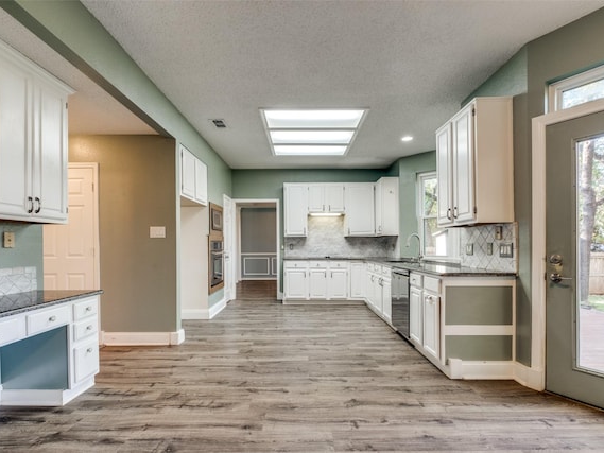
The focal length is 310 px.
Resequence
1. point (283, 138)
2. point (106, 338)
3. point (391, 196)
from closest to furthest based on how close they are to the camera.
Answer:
point (106, 338)
point (283, 138)
point (391, 196)

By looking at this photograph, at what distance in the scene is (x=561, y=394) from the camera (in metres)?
2.26

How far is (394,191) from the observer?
220 inches

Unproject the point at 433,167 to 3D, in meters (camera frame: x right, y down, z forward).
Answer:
(2.21, -1.00, 5.14)

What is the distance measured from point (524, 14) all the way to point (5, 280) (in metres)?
4.03

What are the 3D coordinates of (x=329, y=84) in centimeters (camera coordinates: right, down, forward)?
(26, -135, 290)

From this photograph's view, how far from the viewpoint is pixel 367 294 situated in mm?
5404

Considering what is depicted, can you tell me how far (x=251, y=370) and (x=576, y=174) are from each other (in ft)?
9.92

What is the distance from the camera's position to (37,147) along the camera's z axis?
2112 millimetres

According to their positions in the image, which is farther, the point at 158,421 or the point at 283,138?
the point at 283,138

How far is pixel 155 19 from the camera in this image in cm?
203

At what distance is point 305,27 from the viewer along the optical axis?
83.4 inches

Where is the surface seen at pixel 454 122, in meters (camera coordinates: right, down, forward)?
(1.46, -0.99, 2.92)

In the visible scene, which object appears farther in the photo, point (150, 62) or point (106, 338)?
point (106, 338)

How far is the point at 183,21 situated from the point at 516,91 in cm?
265

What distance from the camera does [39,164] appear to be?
2.13m

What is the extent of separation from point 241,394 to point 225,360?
731mm

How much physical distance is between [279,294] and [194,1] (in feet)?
16.5

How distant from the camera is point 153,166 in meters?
3.48

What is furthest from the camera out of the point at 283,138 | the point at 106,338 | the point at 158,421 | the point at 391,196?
the point at 391,196

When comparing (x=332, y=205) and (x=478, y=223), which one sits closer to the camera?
(x=478, y=223)

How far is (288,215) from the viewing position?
5991mm

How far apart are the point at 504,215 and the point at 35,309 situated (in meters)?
3.50
